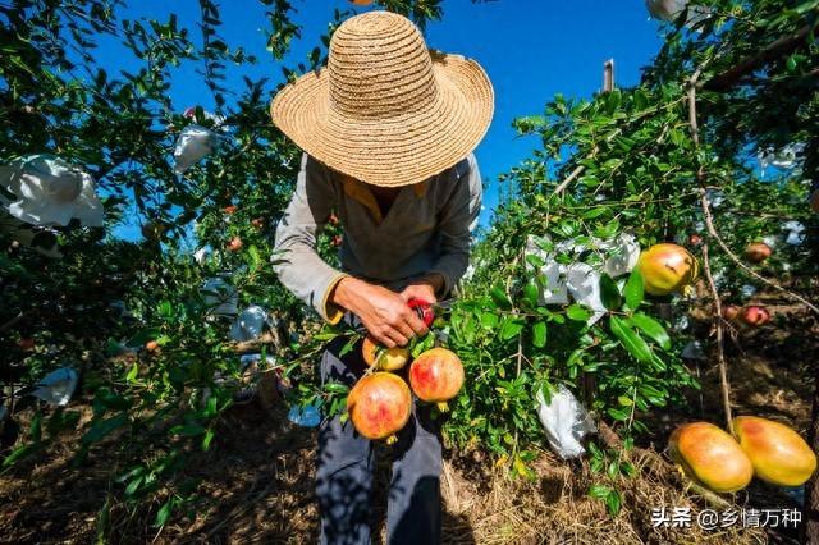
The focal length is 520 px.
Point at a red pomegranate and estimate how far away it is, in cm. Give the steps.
Pixel: (379, 406)
Endpoints: (374, 439), (385, 372)
Size in pixels = √((385 − 374)² + (439 − 372)²) = 68 px
Actual size ≈ 9.9 cm
Distance from the camera = focal length × actual size ÷ size in pixels = 520 × 9.9 ÷ 68 = 75.7 cm
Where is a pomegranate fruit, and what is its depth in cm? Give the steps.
Pixel: (710, 457)
Endpoints: (672, 433), (750, 481)
Size in pixels = √((750 − 672)² + (481 − 433)²) = 92 px
Actual size ≈ 12.2 cm
Distance from the camera = focal length × actual size ÷ size in pixels = 520 × 12.2 ÷ 92 = 69.0 cm
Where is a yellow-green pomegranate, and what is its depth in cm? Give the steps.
Pixel: (774, 450)
Endpoints: (733, 418), (809, 477)
Size in pixels = √((809 − 733)² + (477 − 418)²) = 96 px
Actual size ≈ 12.5 cm
Distance from the camera = focal length × actual size ÷ size in pixels = 520 × 12.5 ÷ 96 = 67.7 cm
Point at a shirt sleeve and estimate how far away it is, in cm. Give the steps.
Pixel: (303, 241)
Endpoints: (305, 154), (324, 319)
Size in pixels = √((324 − 305)² + (319 − 154)²) = 166 px
Actual size ≈ 31.3 cm
Distance from the camera = focal length × actual size ÷ size in pixels = 520 × 31.3 ÷ 166 = 98.0 cm
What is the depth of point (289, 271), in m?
0.93
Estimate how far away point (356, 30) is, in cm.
74.4
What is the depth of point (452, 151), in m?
0.81
